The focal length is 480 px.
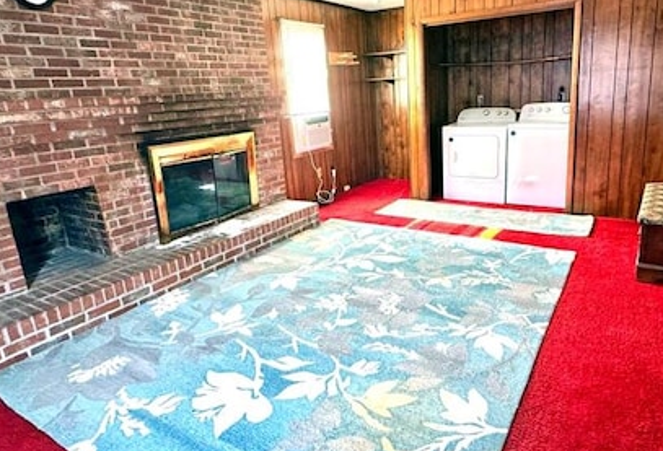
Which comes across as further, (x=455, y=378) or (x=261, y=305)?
(x=261, y=305)

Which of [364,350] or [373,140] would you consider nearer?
[364,350]

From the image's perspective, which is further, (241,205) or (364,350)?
(241,205)

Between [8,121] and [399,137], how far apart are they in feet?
15.4

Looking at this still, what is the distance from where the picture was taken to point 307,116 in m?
5.61

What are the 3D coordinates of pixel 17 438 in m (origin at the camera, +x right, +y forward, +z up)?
(-1.27, 2.06, -0.88)

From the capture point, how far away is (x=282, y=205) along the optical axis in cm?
480

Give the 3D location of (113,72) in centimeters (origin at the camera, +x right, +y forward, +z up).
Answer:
(-150, 362, 105)

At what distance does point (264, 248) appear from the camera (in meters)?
4.23

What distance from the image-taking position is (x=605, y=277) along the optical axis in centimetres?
306

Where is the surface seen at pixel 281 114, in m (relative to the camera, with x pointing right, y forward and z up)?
(-0.50, 5.19, 1.14)

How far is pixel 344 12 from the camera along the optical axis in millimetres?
6117

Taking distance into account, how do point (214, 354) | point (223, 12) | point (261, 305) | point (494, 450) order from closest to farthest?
point (494, 450), point (214, 354), point (261, 305), point (223, 12)

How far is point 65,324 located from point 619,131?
15.1 ft

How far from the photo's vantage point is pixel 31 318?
273 cm

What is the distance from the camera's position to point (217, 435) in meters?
1.93

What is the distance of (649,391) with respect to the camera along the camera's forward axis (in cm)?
190

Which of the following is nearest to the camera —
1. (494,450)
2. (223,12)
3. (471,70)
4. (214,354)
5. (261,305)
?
(494,450)

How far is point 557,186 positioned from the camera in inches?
188

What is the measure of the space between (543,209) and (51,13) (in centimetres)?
439

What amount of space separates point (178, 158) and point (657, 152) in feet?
13.5

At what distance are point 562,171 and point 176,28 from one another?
147 inches

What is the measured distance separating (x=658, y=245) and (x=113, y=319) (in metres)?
3.43
